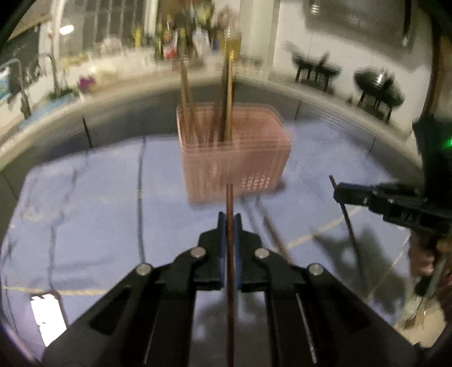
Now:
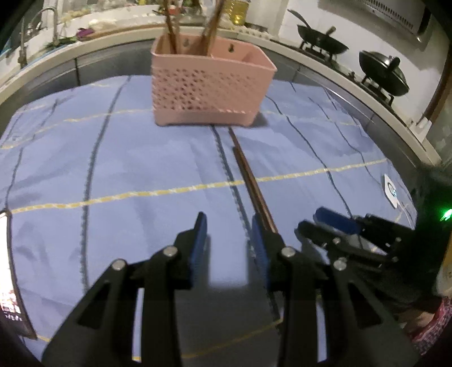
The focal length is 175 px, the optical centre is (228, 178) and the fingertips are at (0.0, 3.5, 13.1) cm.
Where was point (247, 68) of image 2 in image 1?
[269, 150]
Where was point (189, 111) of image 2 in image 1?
[219, 192]
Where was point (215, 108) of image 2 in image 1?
[243, 185]
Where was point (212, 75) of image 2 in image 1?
[239, 162]
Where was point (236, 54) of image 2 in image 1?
[251, 124]
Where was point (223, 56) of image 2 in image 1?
[241, 133]
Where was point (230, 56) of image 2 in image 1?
[245, 126]
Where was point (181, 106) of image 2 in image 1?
[212, 190]
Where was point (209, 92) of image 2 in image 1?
[237, 175]
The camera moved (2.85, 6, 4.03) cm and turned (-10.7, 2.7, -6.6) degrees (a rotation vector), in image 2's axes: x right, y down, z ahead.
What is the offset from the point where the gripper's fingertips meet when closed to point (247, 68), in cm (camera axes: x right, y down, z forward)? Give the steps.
Same point in image 1: (269, 150)
Lens distortion: too large to triangulate
Depth by eye ≈ 18.4 cm
Right of the camera ≈ 2.3 cm
Down from the camera ≈ -13.7 cm
From the fingertips = (right, down, depth) − fingertips = (2.3, -13.7, 18.4) − (0.0, 3.5, 13.1) = (2.3, -17.2, 5.3) cm
Would closing now pinch that exact spot? no
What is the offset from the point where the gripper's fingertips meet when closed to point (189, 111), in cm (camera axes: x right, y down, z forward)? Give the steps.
Same point in image 1: (219, 192)
Lens distortion: too large to triangulate
Depth by eye ≈ 21.9 cm
Right of the camera ≈ -5.3 cm
Down from the camera ≈ -9.0 cm
From the fingertips = (right, down, depth) − fingertips = (-5.3, -9.0, 21.9) − (0.0, 3.5, 13.1) = (-5.3, -12.5, 8.8) cm
Would closing now pinch that exact spot? no
